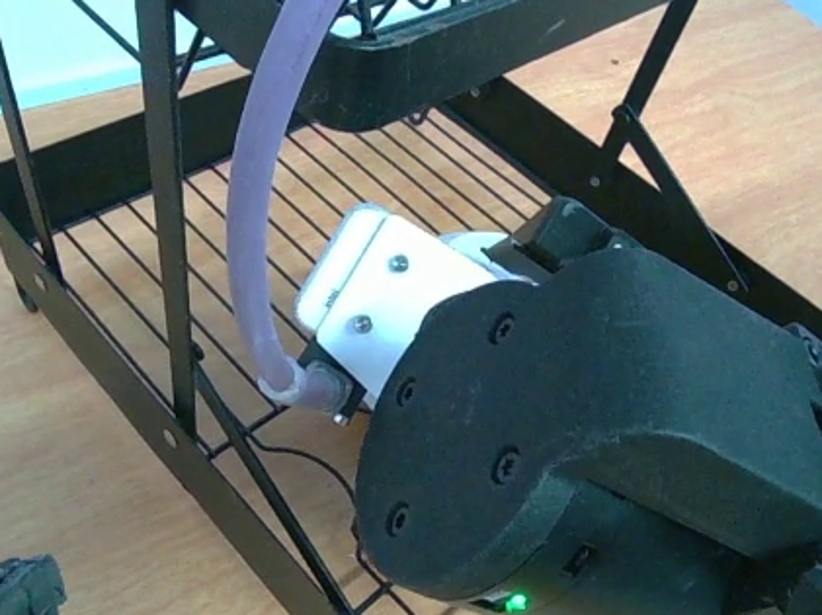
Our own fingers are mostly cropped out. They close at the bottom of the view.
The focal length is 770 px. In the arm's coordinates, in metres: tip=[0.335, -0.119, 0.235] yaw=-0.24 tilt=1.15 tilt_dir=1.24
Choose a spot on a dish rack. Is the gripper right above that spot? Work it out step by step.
Dish rack: pixel (104, 262)
Where the gripper would land: below the picture
Error right in the picture ≈ -0.132 m
Error up in the picture ≈ 0.249 m
Picture right, in the arm's axes = (cos(yaw), sin(yaw)) = (cos(-0.24), sin(-0.24)) = (0.971, -0.238)
Picture up, in the arm's axes = (-sin(yaw), cos(yaw)) = (0.238, 0.971)
Move = error right * picture right + error up * picture up = -0.132 * (0.971, -0.238) + 0.249 * (0.238, 0.971) = (-0.069, 0.273) m
New position = tip + move = (0.335, -0.119) + (-0.069, 0.273) = (0.266, 0.154) m
Length of the move = sqrt((-0.069)^2 + 0.273^2) = 0.282 m
Lined up (within 0.02 m)? 0.282 >= 0.02, so no
